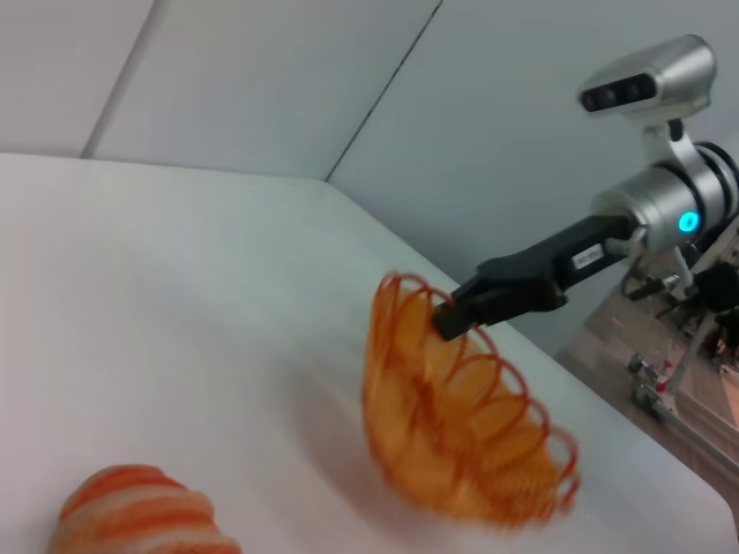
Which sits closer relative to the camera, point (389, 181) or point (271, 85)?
point (271, 85)

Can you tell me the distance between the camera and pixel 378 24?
74.4 centimetres

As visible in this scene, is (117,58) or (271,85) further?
(271,85)

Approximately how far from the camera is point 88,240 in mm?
441

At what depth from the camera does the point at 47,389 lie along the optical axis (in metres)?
0.314

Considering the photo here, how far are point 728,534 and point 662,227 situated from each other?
0.381 metres

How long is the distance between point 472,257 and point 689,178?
0.451 meters

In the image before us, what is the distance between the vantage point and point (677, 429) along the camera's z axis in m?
3.506

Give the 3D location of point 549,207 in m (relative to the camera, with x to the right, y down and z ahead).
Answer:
(0.224, -0.088, 0.846)

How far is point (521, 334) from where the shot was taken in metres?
0.904

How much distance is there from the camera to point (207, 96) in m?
0.599

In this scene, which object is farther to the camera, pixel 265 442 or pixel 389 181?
pixel 389 181

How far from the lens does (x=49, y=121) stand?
48.4 centimetres

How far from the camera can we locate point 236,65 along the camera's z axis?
0.602 m

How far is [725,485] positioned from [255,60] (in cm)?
331.4

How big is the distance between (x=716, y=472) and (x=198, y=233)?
11.149ft

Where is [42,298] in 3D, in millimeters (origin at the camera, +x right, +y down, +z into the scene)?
(-165, 9, 366)
